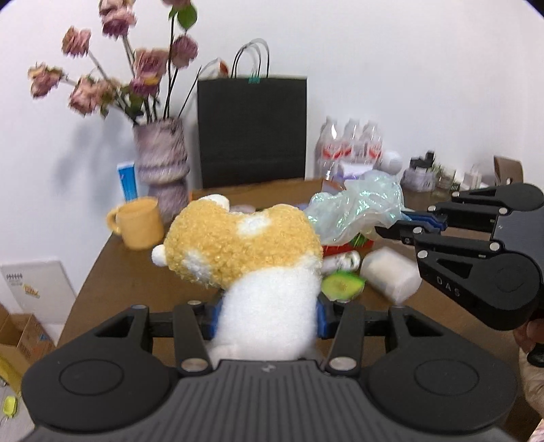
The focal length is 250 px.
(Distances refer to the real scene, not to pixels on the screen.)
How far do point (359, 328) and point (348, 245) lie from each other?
1.244ft

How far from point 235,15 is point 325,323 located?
0.737m

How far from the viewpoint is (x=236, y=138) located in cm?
55.0

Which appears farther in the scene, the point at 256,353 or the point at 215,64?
the point at 215,64

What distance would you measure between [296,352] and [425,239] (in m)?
0.118

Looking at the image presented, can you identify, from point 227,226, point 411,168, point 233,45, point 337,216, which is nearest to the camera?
point 227,226

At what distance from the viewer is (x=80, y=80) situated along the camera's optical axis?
12.43 inches

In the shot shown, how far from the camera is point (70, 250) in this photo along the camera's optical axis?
2.234 ft

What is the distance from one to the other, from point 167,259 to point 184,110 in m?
0.575

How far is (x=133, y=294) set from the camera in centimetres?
35.2

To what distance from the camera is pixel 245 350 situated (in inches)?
3.62

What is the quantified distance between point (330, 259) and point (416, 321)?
310mm

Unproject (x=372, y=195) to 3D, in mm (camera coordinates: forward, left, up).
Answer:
(186, -80, 26)

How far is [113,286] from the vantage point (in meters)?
0.364

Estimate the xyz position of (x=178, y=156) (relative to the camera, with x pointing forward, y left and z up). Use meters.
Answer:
(0.552, 0.214, 0.168)

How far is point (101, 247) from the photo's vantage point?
70.6 cm

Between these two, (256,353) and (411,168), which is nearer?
(256,353)

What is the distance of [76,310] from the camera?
0.302 meters

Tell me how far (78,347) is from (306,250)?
0.367 ft

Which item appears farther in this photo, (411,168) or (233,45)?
(411,168)

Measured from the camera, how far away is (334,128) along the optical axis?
26.33 inches

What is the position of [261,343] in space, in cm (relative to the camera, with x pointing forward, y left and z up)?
(9.4, 0.3, -4.6)

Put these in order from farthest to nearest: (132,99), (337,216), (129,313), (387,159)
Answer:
(387,159)
(132,99)
(337,216)
(129,313)
